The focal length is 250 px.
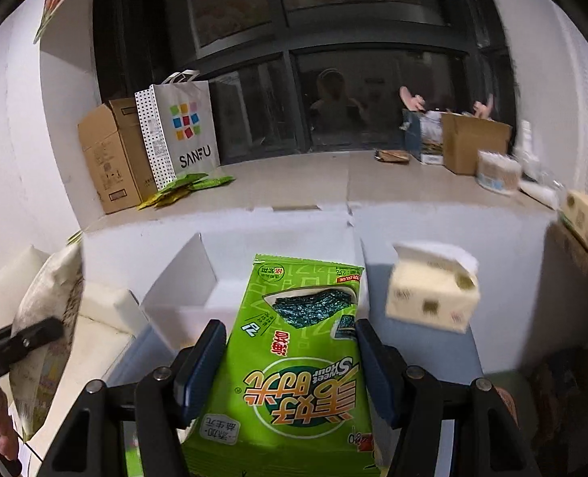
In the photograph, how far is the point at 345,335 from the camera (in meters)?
0.111

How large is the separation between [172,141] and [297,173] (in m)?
0.464

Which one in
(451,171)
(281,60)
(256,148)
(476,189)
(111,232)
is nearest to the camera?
(476,189)

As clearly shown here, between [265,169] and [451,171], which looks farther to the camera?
[265,169]

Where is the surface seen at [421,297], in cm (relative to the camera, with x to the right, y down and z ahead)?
(17.5, 7.7, 30.1)

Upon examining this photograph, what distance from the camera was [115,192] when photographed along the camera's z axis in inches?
28.21

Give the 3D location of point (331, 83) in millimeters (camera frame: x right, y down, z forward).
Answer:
(145, -588, 796)

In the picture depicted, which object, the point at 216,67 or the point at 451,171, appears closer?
the point at 451,171

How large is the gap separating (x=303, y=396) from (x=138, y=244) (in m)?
0.699

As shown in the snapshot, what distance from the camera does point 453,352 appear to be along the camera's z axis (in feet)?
0.877

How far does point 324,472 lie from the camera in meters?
0.054

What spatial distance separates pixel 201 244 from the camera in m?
0.455

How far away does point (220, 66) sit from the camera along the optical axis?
0.801 meters

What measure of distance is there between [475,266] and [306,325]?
25.8cm

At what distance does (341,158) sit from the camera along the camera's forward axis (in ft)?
2.504

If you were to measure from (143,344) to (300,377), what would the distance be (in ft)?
1.342

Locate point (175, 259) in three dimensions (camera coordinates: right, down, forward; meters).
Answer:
(-0.194, 0.032, 0.374)

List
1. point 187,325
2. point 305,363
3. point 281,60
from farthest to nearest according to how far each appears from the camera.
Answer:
point 281,60, point 187,325, point 305,363

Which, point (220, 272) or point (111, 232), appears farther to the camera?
point (111, 232)

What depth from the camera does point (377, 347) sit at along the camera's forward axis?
9.5 centimetres

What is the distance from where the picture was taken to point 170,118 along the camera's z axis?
0.718 metres

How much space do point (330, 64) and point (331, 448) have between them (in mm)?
1016

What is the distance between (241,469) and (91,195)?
1032 millimetres
